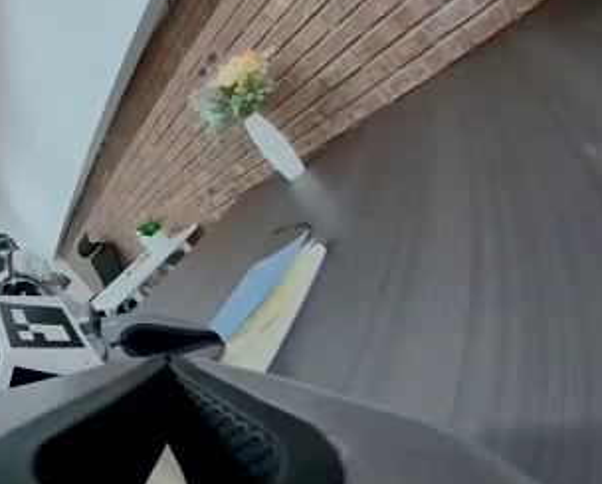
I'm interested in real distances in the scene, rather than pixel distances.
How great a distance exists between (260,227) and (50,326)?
22.01 inches

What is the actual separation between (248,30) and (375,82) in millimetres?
380

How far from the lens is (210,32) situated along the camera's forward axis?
0.782 metres

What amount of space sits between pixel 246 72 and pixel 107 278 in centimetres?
233.1

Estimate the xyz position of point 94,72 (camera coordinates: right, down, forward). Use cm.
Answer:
(-74.6, -67.2, 85.7)

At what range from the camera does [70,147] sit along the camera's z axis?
4.123ft

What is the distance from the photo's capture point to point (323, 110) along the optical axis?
2.815ft

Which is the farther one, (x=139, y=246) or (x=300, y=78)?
(x=139, y=246)

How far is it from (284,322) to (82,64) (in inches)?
48.61

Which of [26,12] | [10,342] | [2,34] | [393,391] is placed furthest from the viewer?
[2,34]

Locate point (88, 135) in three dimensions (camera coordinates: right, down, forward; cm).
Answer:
(-98.3, -51.9, 112.8)

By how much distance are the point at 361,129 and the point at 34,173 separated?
8.077 ft

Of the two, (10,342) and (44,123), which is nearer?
(10,342)

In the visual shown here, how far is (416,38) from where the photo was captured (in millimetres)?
658

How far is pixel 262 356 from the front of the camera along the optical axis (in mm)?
312

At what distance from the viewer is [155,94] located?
1003mm

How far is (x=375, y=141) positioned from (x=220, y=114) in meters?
0.407

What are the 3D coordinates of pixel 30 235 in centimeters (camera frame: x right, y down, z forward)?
(-381.8, -2.5, 314.2)

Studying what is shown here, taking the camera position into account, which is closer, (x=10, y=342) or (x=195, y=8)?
(x=10, y=342)

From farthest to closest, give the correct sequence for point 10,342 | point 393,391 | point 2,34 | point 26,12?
1. point 2,34
2. point 26,12
3. point 393,391
4. point 10,342

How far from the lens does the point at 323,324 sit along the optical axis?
0.306 m

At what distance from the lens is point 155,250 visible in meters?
1.433

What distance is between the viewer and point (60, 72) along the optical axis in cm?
90.1
